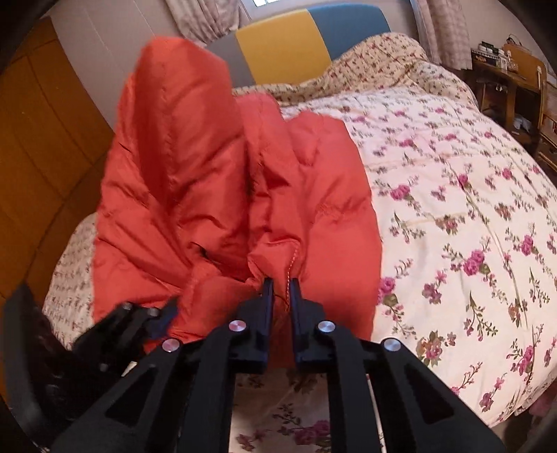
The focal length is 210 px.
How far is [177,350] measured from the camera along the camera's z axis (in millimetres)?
61

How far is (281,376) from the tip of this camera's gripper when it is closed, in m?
0.077

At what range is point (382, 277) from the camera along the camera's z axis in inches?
6.59

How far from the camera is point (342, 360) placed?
5.7 centimetres

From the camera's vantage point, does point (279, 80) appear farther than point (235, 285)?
Yes

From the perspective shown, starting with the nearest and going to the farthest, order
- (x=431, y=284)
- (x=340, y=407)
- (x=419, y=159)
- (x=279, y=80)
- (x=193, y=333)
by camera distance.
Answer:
(x=340, y=407) < (x=193, y=333) < (x=431, y=284) < (x=419, y=159) < (x=279, y=80)

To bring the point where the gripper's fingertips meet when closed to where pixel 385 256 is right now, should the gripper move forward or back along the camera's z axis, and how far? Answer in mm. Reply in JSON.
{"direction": "forward", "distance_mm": 49}

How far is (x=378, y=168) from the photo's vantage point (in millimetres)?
248

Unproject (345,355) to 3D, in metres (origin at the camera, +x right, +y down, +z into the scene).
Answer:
(0.022, 0.040, 0.059)

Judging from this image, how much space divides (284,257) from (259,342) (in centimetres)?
5.1

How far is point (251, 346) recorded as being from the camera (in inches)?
2.71

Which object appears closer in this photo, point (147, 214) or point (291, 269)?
point (291, 269)

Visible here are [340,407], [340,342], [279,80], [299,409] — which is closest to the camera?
[340,407]

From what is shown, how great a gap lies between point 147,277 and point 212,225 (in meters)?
0.081

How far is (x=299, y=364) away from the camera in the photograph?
6.3 cm

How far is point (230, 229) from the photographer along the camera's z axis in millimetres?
124

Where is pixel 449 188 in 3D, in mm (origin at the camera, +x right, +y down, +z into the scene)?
(204, -54, 191)

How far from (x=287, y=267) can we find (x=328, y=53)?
1.055 m

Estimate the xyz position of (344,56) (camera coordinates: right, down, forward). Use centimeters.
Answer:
(29.7, -79.5, 67.9)

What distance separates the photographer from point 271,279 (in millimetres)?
111

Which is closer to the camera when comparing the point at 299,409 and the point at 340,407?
the point at 340,407

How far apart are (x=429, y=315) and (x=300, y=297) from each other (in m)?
0.120

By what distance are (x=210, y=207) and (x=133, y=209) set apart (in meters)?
0.079

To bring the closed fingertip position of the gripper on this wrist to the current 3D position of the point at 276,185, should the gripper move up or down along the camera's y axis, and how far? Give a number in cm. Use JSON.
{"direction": "up", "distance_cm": 6.6}

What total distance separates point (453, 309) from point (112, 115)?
2113mm

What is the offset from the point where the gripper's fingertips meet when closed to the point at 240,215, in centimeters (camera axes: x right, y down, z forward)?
(-2.4, -4.8, 0.0)

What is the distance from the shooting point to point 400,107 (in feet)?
1.078
